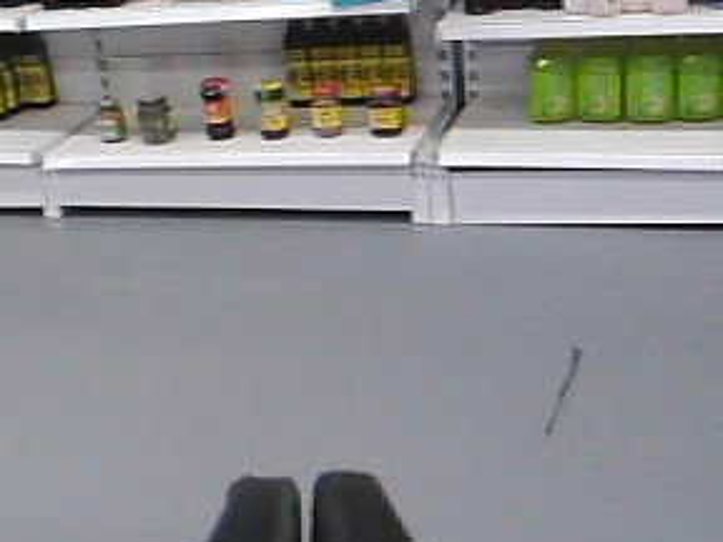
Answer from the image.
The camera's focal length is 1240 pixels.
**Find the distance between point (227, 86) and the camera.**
2.74 m, roughly.

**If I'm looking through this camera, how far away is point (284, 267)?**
Looks like 2.48 m.

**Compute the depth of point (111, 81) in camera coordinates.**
About 3.09 m from the camera.

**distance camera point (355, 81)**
About 2.78 m.

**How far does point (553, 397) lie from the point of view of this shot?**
It's about 1.94 m away.

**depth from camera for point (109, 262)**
The depth is 2.58 m.

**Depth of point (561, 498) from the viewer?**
Estimated at 1.70 m.

